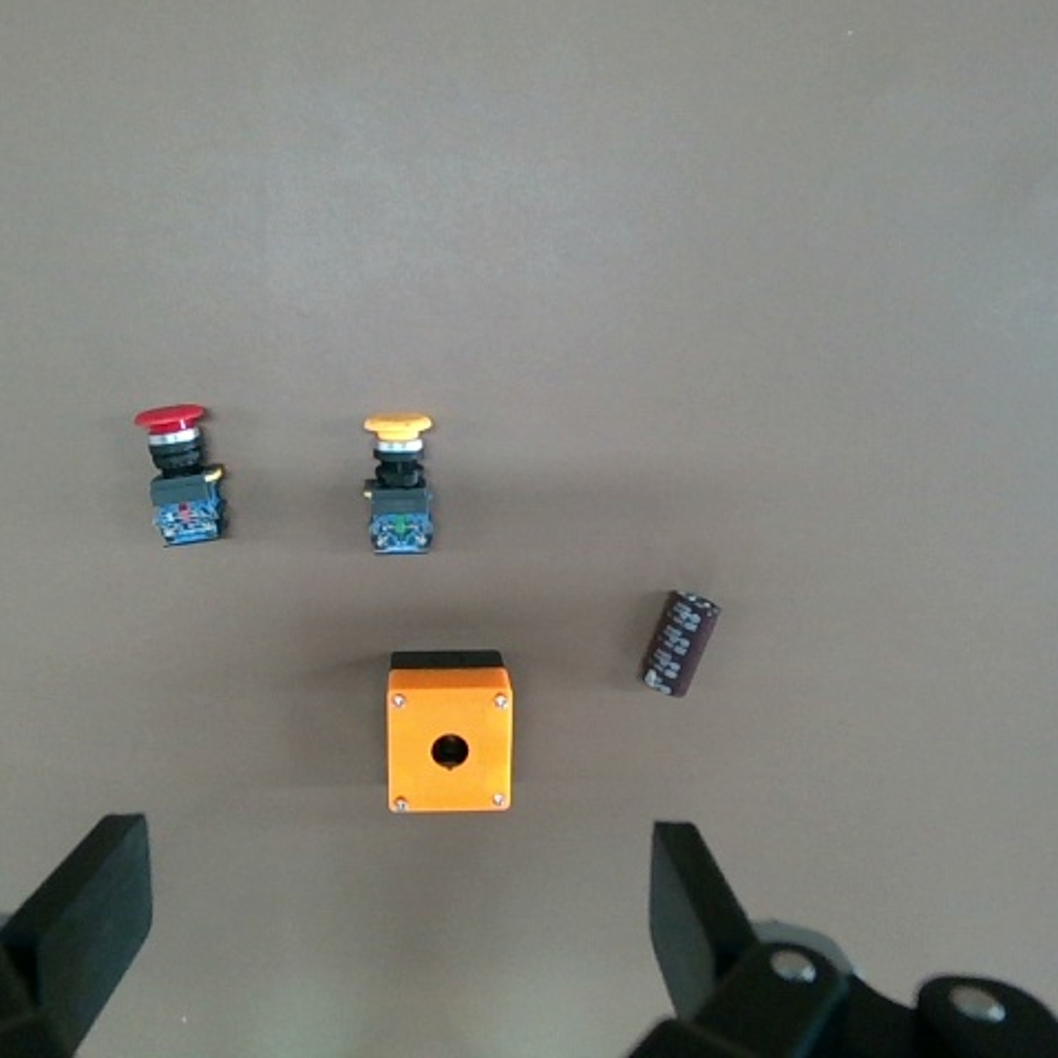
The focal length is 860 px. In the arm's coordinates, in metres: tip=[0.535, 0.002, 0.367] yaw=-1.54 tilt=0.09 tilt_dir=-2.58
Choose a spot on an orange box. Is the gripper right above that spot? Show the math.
Orange box: at (447, 694)
Spot straight below the gripper: (413, 521)
Error right in the image: about 0.017 m
Error up in the image: about -0.096 m
Image right, in the arm's axes = (cos(yaw), sin(yaw)) = (cos(-1.54), sin(-1.54)) = (0.031, -1.000)
Image up, in the arm's axes = (-sin(yaw), cos(yaw)) = (1.000, 0.031)
Move = error right * image right + error up * image up = 0.017 * (0.031, -1.000) + (-0.096) * (1.000, 0.031) = (-0.095, -0.020) m
New position = tip + move = (0.535, 0.002) + (-0.095, -0.020) = (0.440, -0.018) m
Distance to move = sqrt((-0.095)^2 + (-0.020)^2) = 0.097 m
Lined up (within 0.02 m)? 0.097 >= 0.02, so no
